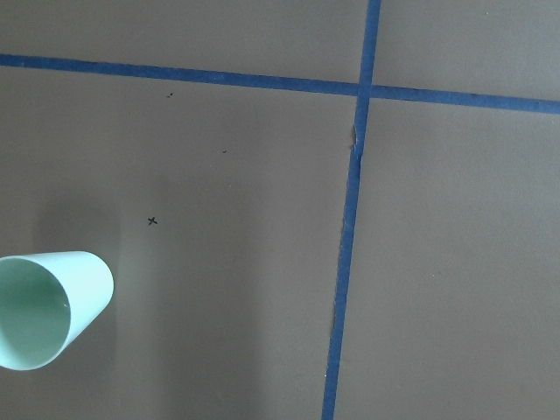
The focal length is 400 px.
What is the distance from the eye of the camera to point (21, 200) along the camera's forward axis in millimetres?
347

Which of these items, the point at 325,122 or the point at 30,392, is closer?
the point at 325,122

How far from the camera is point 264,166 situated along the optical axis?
33.7 centimetres

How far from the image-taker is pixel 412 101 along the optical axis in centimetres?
32.9

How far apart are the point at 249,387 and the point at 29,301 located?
194 millimetres

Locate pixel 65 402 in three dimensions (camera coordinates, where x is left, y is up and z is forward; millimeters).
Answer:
(191, -172, 357)

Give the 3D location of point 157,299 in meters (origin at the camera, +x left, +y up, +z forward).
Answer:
(0.106, -0.078, 0.348)

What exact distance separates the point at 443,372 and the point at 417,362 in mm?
23

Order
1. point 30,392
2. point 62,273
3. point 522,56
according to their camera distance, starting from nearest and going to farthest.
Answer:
point 62,273 < point 522,56 < point 30,392

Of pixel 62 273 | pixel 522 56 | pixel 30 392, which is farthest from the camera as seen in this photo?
pixel 30 392

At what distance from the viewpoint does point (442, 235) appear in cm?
33.5

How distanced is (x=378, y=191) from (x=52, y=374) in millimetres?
326

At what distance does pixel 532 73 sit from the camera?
324 mm

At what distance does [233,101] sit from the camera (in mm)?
335

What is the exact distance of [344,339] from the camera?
0.344 metres

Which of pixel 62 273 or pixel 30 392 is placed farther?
pixel 30 392

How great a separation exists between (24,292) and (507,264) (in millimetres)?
391

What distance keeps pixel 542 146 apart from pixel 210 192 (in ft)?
0.899

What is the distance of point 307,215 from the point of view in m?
0.338

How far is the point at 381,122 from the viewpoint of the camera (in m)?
0.331

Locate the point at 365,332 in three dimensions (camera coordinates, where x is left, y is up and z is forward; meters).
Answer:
(-0.071, -0.105, 0.343)

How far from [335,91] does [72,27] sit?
0.225 m
